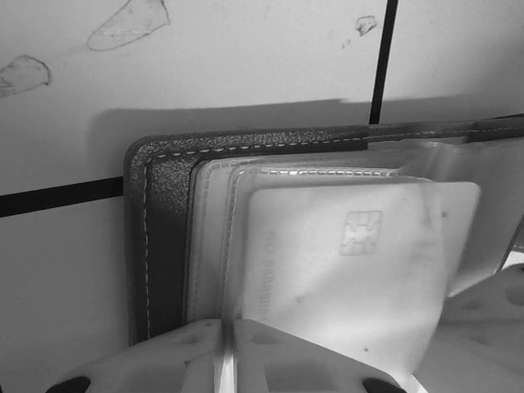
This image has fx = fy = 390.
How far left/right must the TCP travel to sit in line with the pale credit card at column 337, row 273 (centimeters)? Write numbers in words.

Three centimetres to the right.

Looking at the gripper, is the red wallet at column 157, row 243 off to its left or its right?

Left.

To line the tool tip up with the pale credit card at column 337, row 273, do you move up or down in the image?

Up.

